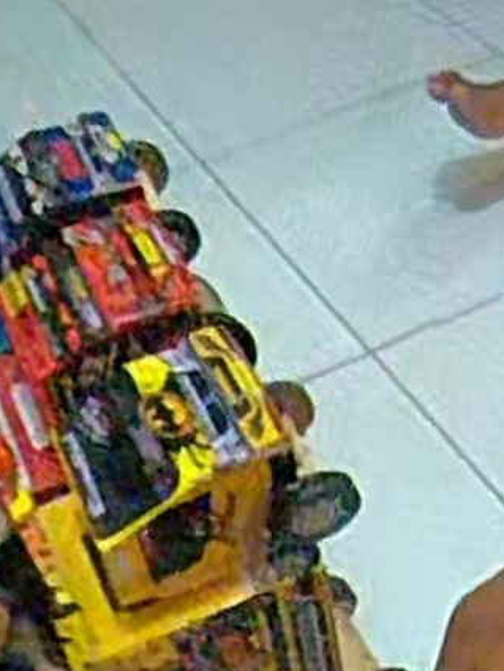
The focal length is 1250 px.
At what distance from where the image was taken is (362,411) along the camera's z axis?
1.128 m

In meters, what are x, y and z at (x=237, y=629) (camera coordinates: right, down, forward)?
(-0.008, 0.151, 0.638)

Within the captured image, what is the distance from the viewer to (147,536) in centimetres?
58.9

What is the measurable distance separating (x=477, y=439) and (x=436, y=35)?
0.628 m

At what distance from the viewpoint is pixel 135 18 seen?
173.8 centimetres

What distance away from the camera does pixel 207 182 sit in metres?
1.365

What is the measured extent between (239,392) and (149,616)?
0.119 metres

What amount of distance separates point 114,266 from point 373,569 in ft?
1.797

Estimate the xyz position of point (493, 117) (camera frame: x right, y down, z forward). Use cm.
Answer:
(24.4, -21.8, 127.5)

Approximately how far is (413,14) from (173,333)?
0.925 m

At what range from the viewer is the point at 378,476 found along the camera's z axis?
1.144 meters

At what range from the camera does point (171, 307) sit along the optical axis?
2.264 feet

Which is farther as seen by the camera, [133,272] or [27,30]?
[27,30]

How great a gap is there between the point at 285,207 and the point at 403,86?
0.825ft

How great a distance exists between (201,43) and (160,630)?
127.7 centimetres

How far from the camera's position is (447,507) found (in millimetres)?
1155

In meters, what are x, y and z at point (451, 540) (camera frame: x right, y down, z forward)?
(0.188, 0.194, 1.164)

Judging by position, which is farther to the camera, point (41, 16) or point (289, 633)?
point (41, 16)

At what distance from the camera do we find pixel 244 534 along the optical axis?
2.020 ft

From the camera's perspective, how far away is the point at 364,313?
1393mm
